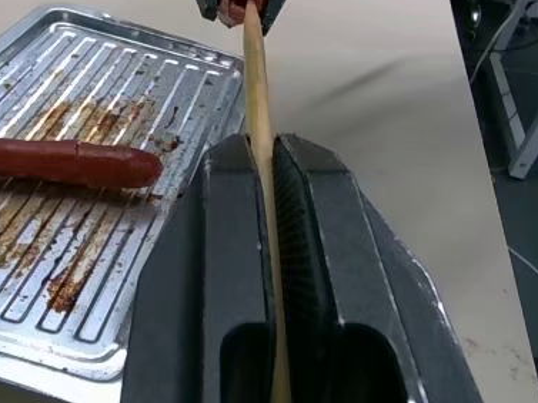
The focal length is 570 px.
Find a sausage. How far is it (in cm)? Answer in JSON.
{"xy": [69, 161], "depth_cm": 22.7}
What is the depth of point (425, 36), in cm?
42.1
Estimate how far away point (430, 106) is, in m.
0.33
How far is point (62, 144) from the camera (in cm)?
23.0
